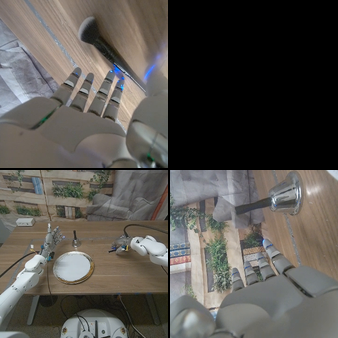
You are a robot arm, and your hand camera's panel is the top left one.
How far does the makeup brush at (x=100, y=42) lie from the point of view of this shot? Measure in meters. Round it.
The camera is 0.16 m from the makeup brush at (x=100, y=42).
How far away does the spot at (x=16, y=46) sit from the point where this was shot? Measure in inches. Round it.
Its depth is about 18 in.
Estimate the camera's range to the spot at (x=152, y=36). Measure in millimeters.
I'd say 109 mm.
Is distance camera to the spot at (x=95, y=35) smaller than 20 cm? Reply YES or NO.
YES
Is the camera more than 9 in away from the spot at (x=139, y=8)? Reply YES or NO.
NO
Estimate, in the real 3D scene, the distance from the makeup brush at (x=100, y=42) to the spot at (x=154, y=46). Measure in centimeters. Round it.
Around 7 cm.
